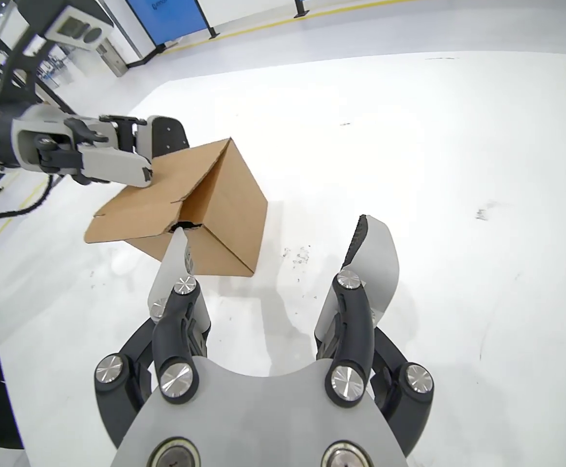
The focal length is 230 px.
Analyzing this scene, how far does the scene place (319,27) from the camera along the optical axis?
200.9 cm

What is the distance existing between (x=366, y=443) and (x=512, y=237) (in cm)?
16.9

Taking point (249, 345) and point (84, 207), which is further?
point (84, 207)

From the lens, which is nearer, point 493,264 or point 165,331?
point 165,331

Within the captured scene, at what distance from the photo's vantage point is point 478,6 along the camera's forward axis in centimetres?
145.3

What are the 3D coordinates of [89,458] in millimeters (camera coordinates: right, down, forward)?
(-149, 175, 164)

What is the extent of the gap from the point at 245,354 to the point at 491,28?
2225 millimetres

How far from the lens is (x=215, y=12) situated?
2625 mm

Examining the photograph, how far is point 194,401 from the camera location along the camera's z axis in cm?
5.7

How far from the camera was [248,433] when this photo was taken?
5.2 centimetres

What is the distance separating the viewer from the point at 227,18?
263.8cm

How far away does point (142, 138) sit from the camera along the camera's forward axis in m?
0.22

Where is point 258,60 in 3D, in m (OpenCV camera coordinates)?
(-0.244, -1.622, 2.064)

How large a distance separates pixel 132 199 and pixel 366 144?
0.21 m

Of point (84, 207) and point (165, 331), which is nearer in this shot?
point (165, 331)

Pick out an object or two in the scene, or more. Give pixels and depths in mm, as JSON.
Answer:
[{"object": "carton", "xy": [231, 201], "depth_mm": 165}]

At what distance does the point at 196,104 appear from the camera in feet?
1.37

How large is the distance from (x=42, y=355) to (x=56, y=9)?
1.088 ft
